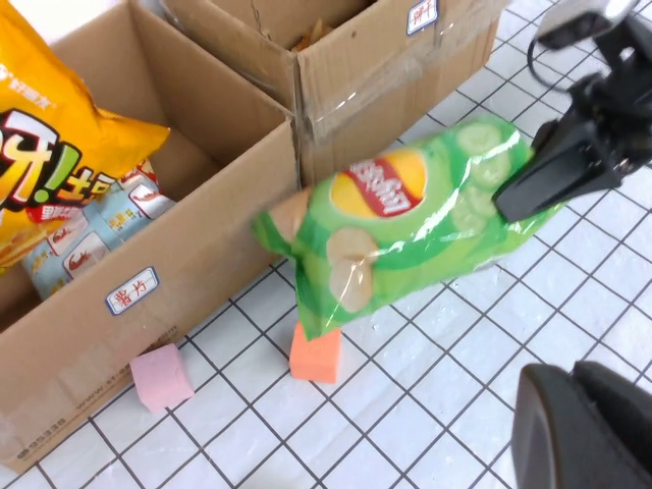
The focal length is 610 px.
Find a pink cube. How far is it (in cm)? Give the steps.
Pixel: (159, 372)
Endpoints: (150, 352), (170, 406)
Size in pixels = √((170 - 150)² + (406 - 352)²) = 58 px
Physical size ≈ 4.6 cm
Distance from the camera = focal length × physical size / size in pixels = 610 × 4.6 / 58 = 48.4 cm
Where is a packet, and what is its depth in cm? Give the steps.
Pixel: (405, 221)
Endpoints: (296, 268), (509, 177)
Size in pixels = √((509 - 296)² + (268 - 177)²) = 232 px
Physical size ≈ 15.5 cm
Distance from the camera = focal length × physical size / size in pixels = 610 × 15.5 / 232 = 40.8 cm
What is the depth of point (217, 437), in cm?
47.7
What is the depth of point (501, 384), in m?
0.488
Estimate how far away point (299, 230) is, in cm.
42.5
